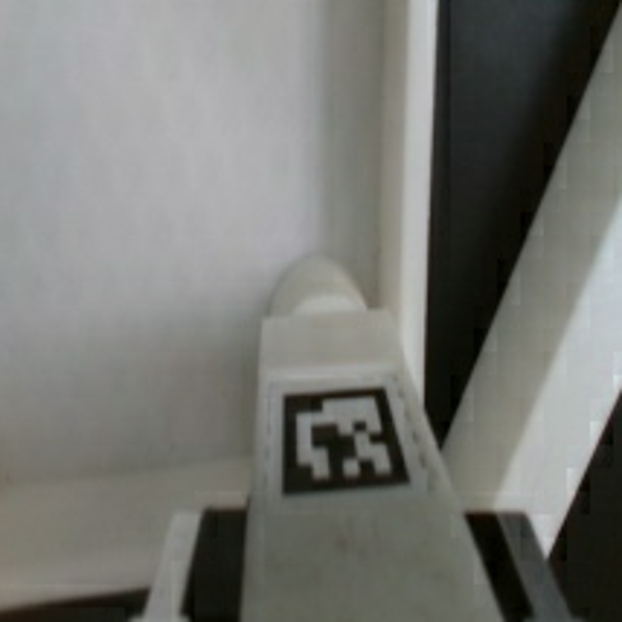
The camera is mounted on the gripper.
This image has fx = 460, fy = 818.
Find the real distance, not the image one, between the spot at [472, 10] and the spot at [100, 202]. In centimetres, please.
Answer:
11.0 centimetres
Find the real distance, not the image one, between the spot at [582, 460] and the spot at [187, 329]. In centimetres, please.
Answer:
11.3 centimetres
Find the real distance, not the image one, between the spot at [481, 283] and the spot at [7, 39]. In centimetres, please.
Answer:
14.0 centimetres
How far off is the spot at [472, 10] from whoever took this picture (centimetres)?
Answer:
13.0 centimetres
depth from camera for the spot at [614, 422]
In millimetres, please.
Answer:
158 millimetres
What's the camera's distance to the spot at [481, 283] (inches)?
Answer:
5.7 inches
